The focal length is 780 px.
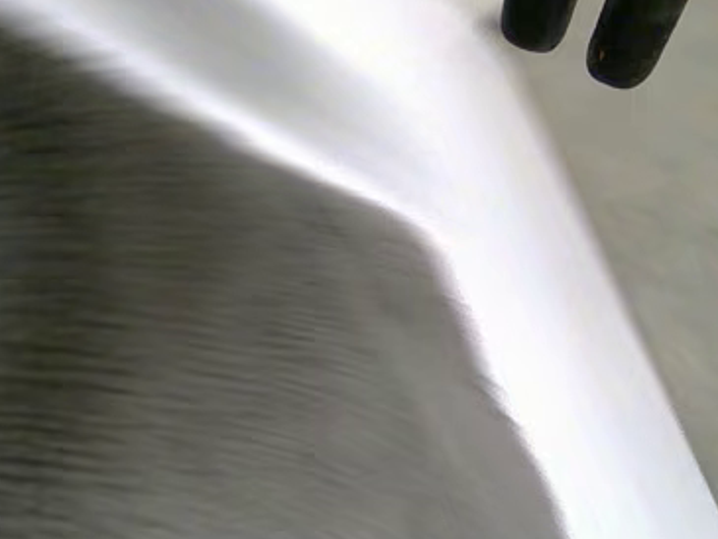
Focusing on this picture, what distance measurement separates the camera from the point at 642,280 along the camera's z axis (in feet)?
2.33

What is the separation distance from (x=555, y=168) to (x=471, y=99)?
15.3 cm

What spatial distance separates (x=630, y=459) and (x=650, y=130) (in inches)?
13.68

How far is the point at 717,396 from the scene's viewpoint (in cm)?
64.6

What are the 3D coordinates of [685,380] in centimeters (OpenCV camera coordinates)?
(27.0, 9.2, 66.4)

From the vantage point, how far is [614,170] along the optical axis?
754 millimetres

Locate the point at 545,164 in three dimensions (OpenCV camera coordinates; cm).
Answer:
(18.1, -10.3, 76.7)

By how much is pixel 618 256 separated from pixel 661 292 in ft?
0.17

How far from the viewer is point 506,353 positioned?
460 millimetres

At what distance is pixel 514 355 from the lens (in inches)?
18.43

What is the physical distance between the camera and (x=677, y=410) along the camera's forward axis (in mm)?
660

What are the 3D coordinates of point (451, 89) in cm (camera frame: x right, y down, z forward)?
(7.7, -15.1, 65.1)

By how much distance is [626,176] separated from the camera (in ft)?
2.44

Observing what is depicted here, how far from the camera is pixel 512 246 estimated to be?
22.14 inches

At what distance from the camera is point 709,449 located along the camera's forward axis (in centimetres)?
63.9
